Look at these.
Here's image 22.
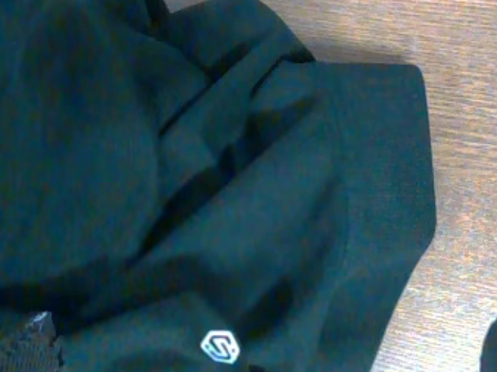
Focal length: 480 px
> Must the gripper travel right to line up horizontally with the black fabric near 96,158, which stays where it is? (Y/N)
N.
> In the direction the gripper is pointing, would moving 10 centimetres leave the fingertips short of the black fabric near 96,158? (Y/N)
Y.
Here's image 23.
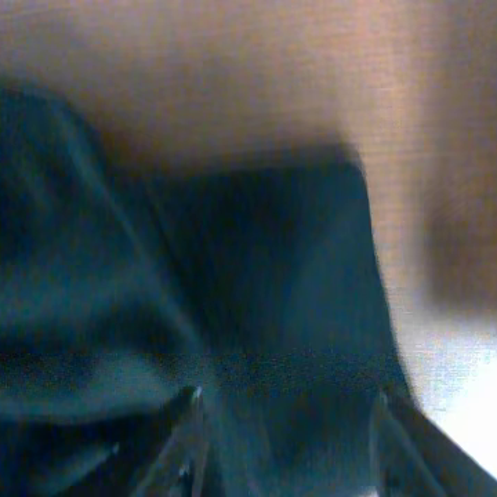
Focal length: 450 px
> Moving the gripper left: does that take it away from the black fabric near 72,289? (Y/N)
N.
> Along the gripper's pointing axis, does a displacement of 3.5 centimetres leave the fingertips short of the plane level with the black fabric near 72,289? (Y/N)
Y.
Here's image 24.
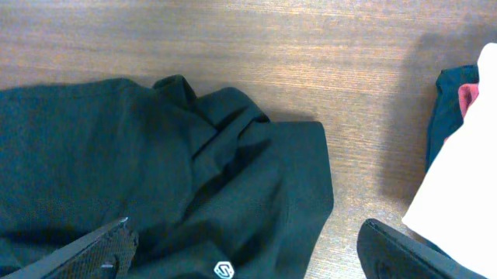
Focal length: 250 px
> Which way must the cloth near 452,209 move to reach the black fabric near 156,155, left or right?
left
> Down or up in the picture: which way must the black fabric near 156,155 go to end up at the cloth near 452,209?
down
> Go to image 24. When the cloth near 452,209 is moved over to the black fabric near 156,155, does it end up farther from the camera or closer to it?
farther
